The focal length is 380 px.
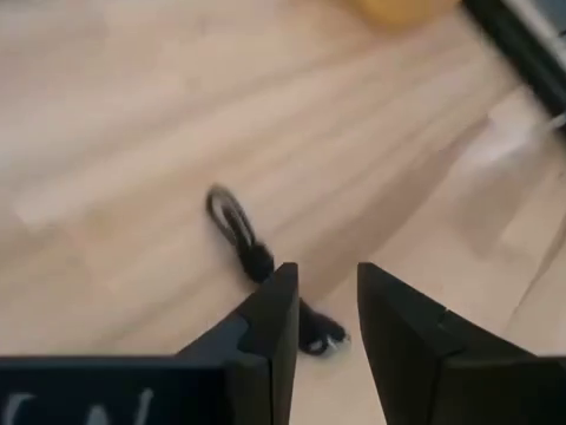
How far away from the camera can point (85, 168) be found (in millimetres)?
220

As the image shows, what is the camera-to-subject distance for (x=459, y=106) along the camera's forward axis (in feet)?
1.27

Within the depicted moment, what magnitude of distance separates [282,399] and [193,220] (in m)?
0.17

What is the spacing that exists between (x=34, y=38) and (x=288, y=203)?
189 mm

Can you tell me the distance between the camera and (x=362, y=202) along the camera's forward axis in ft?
0.94

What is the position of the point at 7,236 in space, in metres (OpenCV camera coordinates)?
(-0.136, 0.012, 0.192)

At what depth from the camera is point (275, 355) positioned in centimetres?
6.2

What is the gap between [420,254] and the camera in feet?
0.94

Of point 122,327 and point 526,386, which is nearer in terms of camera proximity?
point 526,386

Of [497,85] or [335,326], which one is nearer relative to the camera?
[335,326]

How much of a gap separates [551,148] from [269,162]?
0.35 metres

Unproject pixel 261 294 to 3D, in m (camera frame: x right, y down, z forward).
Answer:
(-0.005, 0.018, 0.083)

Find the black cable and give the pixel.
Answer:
[243, 240]

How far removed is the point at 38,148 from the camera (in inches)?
8.43

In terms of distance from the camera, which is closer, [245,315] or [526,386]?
[526,386]

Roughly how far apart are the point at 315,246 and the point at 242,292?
2.37 inches

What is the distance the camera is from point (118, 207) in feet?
0.71

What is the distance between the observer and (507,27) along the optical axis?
1.528 feet
